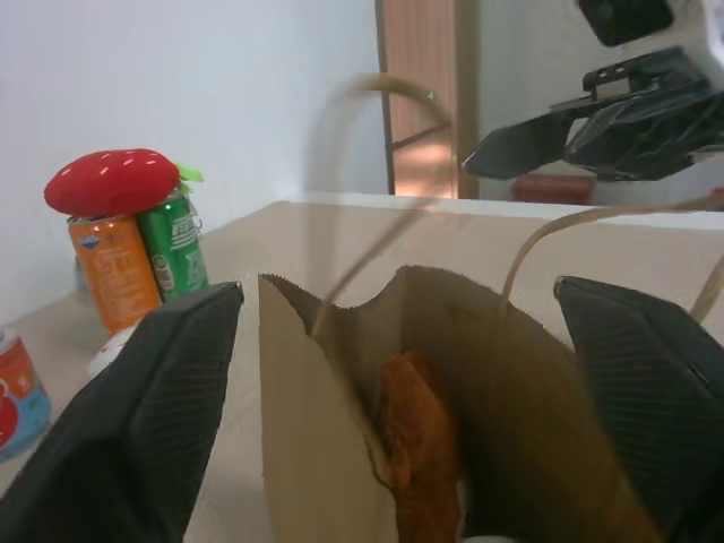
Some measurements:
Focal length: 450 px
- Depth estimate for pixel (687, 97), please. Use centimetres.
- 17.6 centimetres
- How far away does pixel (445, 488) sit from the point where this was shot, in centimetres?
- 19.8 centimetres
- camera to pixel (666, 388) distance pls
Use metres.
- 0.066 metres
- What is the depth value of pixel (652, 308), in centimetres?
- 7.5 centimetres
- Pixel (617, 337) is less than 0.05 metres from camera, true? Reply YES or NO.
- NO
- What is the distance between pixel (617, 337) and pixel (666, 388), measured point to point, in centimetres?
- 1.5 centimetres
